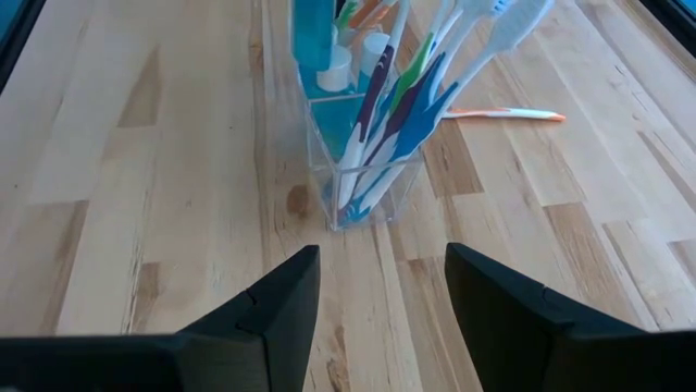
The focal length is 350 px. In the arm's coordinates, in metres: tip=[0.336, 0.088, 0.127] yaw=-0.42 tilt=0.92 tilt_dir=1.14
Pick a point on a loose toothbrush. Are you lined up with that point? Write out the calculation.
Loose toothbrush: pixel (502, 114)
Spot straight below the gripper: (369, 339)
Offset right in the picture ≈ 0.131 m
Offset up in the picture ≈ 0.201 m
Picture right, in the arm's axes = (cos(yaw), sin(yaw)) = (cos(-0.42), sin(-0.42)) = (0.913, -0.408)
Picture up, in the arm's axes = (-sin(yaw), cos(yaw)) = (0.408, 0.913)
Move = offset right · picture right + offset up · picture up = 0.131 · (0.913, -0.408) + 0.201 · (0.408, 0.913) = (0.202, 0.130) m
Goal = tip + move = (0.336, 0.088) + (0.202, 0.130) = (0.538, 0.218) m
Distance to move = √(0.202² + 0.130²) = 0.240 m
Lined up (within 0.02 m)? 0.240 ≥ 0.02, so no
